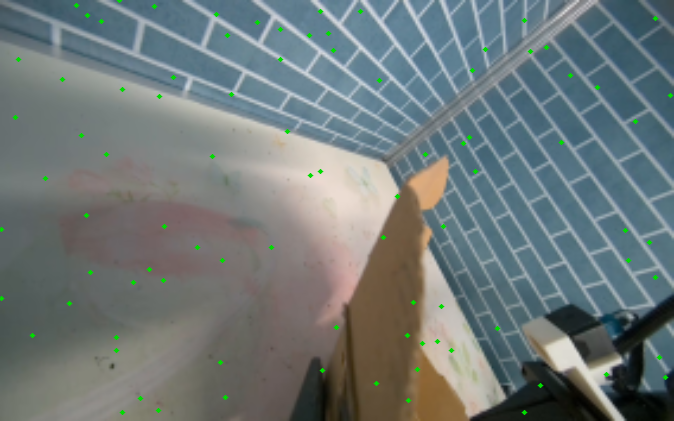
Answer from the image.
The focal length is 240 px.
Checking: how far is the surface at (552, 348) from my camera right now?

19.4 centimeters.

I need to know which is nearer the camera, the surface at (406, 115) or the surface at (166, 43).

The surface at (166, 43).

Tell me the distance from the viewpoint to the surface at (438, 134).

74.0 centimeters.

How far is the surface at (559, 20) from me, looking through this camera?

54.6 centimeters.

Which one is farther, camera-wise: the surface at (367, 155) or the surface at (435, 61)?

The surface at (367, 155).

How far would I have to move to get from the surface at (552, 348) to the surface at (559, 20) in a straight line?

73.2 centimeters.

